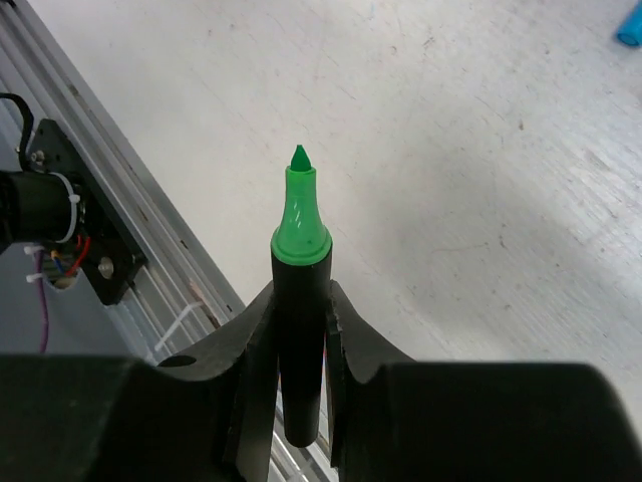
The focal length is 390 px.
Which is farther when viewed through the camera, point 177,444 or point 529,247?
point 529,247

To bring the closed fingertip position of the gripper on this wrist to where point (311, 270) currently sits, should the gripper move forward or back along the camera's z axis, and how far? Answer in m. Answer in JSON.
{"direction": "back", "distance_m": 0.045}

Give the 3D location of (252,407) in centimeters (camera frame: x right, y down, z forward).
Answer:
(-1.3, 3.0, 7.4)

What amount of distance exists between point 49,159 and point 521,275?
0.437 m

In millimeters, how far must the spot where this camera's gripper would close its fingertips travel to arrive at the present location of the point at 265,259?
129

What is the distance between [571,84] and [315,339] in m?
0.166

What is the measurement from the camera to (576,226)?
0.182 meters

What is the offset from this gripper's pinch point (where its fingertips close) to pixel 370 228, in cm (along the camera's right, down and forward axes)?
(3.6, -2.7, 8.4)

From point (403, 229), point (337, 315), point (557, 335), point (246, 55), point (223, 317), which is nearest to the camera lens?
point (337, 315)

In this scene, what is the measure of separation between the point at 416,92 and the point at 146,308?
0.927 feet

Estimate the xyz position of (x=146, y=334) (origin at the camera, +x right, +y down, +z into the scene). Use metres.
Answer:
(-0.155, 0.078, 0.348)

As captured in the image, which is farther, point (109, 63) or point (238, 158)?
point (109, 63)

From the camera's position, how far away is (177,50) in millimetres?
304

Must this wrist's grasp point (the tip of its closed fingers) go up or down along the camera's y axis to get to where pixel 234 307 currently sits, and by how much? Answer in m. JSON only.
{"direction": "down", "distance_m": 0.029}

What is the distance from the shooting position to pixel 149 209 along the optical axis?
13.24 inches

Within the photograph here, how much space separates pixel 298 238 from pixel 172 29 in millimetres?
286

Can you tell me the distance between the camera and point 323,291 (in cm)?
11.2

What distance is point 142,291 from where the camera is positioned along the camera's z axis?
348mm

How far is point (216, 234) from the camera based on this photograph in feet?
0.970

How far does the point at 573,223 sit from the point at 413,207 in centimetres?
7.7

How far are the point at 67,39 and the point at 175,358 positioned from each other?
43.2cm

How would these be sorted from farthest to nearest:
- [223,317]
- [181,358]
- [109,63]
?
[109,63], [223,317], [181,358]

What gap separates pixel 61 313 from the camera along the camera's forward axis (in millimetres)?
417

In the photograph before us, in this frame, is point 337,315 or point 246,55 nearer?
point 337,315

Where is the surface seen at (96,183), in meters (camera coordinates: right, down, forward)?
(-0.213, -0.060, 0.369)

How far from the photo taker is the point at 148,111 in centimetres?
32.5

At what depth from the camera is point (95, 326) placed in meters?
0.388
